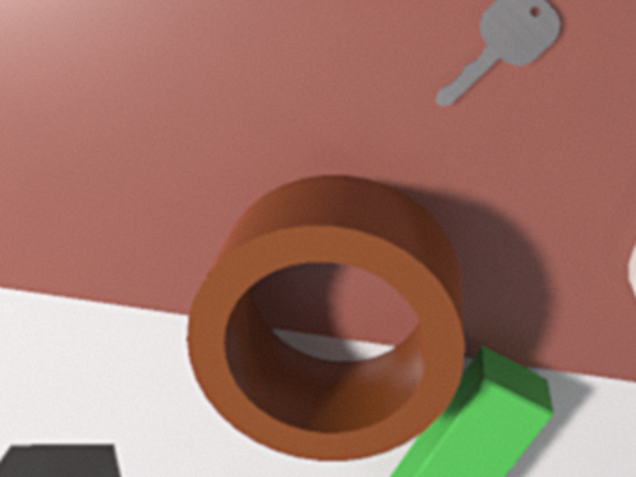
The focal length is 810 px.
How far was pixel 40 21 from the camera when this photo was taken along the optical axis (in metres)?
0.318

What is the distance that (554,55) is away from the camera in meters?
0.294

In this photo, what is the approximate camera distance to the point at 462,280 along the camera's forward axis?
342mm

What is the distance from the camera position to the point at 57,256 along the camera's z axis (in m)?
0.364

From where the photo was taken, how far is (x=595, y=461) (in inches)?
14.86

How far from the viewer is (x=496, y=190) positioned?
1.056 feet

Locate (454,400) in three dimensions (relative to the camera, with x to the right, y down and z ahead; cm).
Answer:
(6.0, 7.1, 35.5)

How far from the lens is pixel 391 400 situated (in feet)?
1.074

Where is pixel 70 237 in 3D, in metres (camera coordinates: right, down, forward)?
(-0.103, -0.001, 0.359)

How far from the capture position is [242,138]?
327 mm

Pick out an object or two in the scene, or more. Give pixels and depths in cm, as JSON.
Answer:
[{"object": "block", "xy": [468, 447], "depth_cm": 34.9}, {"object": "key", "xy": [507, 36], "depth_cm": 29.0}]
